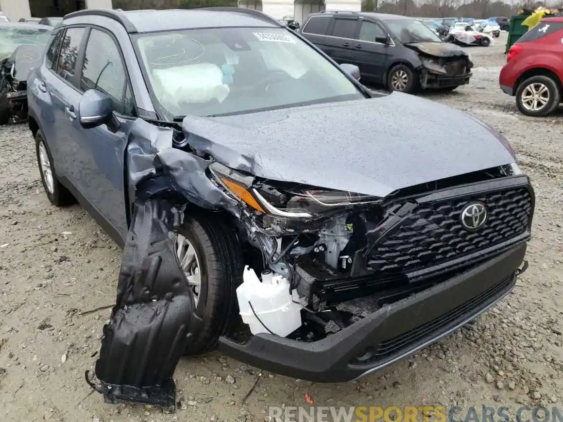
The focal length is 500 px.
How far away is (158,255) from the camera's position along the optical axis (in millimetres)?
2425

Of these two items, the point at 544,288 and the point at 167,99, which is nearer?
the point at 167,99

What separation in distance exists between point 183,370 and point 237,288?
0.75m

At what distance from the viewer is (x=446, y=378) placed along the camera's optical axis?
263 cm

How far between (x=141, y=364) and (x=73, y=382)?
535 mm

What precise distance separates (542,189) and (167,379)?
4.45 m

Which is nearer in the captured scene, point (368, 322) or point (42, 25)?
point (368, 322)

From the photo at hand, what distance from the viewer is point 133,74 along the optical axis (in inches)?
114

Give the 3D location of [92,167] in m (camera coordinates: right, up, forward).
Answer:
(-1.29, 0.30, 3.39)

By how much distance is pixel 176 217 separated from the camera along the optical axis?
2.50 meters

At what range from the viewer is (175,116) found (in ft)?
8.99

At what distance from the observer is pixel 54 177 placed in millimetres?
4552

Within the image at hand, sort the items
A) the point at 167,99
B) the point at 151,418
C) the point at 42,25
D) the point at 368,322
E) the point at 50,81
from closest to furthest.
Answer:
the point at 368,322
the point at 151,418
the point at 167,99
the point at 50,81
the point at 42,25

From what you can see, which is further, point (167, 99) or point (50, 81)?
point (50, 81)

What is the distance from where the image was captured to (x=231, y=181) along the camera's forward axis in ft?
7.19

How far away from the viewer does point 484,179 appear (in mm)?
2424

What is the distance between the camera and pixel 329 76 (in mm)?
3539

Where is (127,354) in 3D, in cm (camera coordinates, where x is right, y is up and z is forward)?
(-72, -67, 234)

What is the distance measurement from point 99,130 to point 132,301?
1.25 meters

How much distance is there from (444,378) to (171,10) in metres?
3.06

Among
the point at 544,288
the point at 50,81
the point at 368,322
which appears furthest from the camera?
the point at 50,81

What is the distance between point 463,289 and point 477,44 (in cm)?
3192

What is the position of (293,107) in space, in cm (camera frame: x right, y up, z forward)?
(7, 63, 301)
